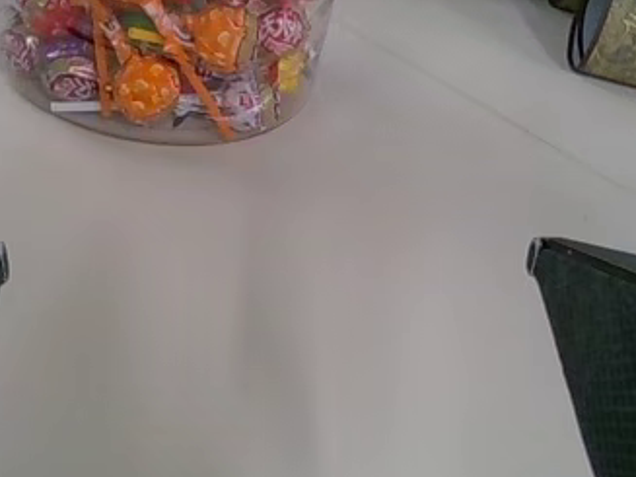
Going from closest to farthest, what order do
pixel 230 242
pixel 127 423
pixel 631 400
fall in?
1. pixel 631 400
2. pixel 127 423
3. pixel 230 242

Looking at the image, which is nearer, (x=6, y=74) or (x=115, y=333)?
(x=115, y=333)

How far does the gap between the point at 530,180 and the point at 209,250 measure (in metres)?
0.156

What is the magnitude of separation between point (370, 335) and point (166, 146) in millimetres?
120

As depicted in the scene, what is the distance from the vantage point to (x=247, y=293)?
243 millimetres

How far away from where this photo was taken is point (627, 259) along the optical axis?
0.303ft

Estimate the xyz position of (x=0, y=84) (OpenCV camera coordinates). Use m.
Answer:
(-0.131, -0.064, 0.306)

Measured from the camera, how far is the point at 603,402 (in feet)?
0.293

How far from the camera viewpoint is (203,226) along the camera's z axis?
0.883ft

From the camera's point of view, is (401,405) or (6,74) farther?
(6,74)

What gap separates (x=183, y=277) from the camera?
0.243 m

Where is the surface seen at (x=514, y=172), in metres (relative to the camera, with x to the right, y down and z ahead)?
(0.085, -0.029, 0.346)

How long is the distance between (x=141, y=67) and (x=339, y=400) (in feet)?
0.475

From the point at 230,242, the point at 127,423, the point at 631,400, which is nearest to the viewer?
the point at 631,400

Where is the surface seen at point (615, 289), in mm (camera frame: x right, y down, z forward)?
(32, 5, 87)

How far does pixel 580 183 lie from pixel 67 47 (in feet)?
0.737

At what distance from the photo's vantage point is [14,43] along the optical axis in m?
0.289

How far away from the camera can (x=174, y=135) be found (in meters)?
0.297

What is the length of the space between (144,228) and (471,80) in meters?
0.216

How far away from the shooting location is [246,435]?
7.80 inches

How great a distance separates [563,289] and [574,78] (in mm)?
368

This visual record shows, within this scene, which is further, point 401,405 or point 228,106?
point 228,106

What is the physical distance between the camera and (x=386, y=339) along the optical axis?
0.237 meters
